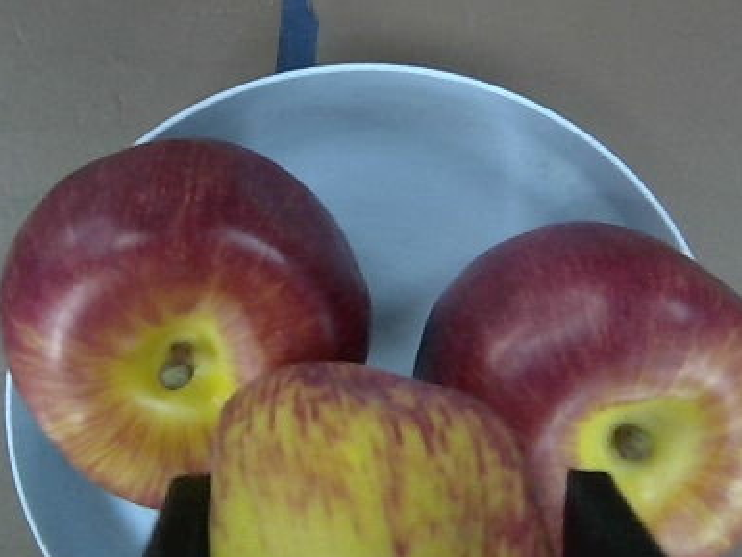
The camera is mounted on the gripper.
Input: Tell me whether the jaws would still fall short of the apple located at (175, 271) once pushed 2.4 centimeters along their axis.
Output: No.
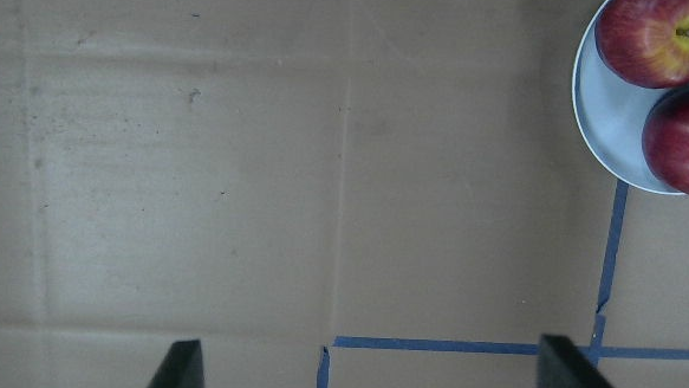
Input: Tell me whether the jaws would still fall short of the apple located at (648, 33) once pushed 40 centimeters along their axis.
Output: No.
